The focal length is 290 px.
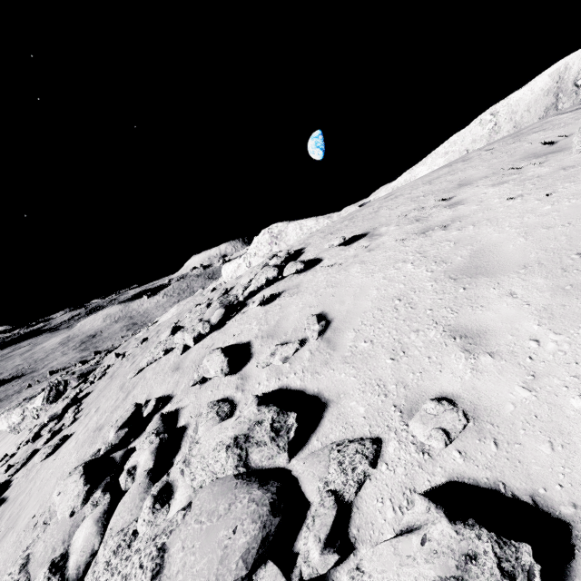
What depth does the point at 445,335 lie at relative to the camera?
3791 mm

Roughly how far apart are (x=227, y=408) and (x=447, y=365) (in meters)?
3.78

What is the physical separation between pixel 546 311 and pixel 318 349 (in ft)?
10.3

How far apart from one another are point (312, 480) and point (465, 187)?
7288 mm

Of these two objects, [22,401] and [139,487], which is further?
[22,401]

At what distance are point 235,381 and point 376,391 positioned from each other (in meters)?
3.27

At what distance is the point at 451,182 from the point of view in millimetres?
8109

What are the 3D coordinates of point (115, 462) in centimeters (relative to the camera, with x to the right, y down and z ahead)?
(-361, 356, 601)

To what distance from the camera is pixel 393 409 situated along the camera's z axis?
346 centimetres

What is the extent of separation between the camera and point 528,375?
2.87m

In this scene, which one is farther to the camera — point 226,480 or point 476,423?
point 226,480

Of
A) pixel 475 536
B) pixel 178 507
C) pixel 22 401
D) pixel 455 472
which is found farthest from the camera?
pixel 22 401

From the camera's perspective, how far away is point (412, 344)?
4000 mm

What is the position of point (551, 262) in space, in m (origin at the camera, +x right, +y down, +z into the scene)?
(3.26, -0.35, 3.63)

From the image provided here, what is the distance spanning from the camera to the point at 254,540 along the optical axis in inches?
117

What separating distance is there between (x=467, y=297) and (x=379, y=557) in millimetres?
3176

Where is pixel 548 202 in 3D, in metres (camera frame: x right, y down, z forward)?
(4.00, -1.36, 4.50)

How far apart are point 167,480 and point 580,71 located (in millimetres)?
17248

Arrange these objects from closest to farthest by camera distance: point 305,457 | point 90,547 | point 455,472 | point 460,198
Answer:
point 455,472, point 305,457, point 90,547, point 460,198

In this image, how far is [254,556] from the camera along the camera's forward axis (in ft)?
9.51

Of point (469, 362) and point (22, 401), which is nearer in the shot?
point (469, 362)

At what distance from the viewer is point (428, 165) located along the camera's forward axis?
42.8ft

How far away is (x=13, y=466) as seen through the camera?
472 inches
